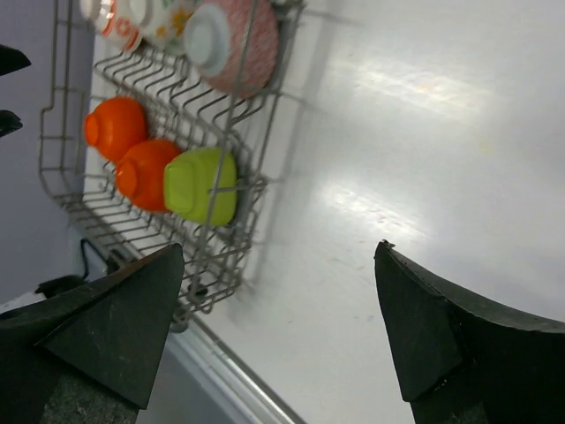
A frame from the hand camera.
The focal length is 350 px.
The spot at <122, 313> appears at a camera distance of 10 cm.
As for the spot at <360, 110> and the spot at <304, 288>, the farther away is the spot at <304, 288>.
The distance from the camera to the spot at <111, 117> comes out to 51 cm.
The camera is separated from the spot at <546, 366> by 5 cm.
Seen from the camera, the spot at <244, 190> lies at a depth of 43 cm.
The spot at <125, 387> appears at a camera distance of 10 cm.
